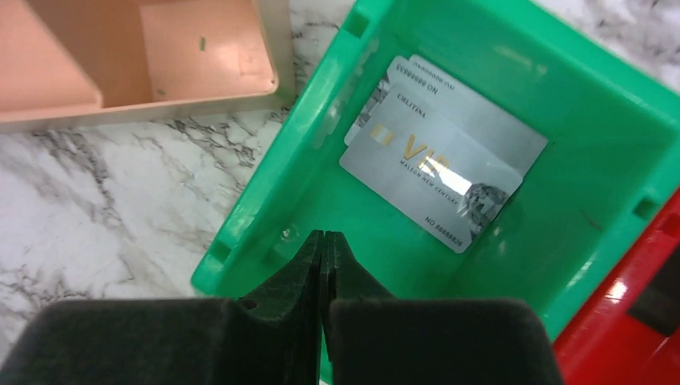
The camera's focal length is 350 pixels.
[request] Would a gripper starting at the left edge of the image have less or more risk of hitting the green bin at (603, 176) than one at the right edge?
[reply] Less
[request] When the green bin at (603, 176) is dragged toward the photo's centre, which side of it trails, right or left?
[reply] Right
